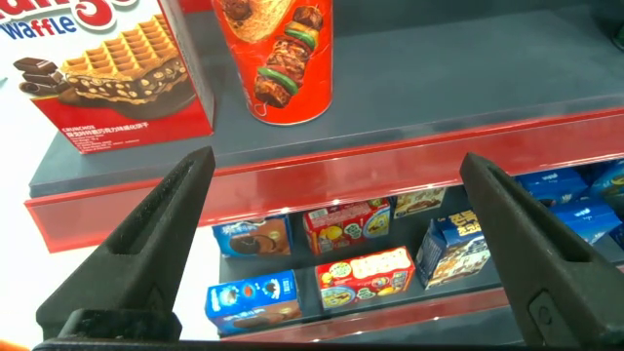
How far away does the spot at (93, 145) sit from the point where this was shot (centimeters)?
Roughly 22.0 centimeters.
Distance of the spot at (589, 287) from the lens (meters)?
About 0.072 meters.
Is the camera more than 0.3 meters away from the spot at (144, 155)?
no
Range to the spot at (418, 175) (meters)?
That's 0.227 meters.
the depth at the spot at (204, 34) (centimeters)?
I'd say 31.8 centimeters.
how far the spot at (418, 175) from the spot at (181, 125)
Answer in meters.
Around 0.169 meters, point to point.
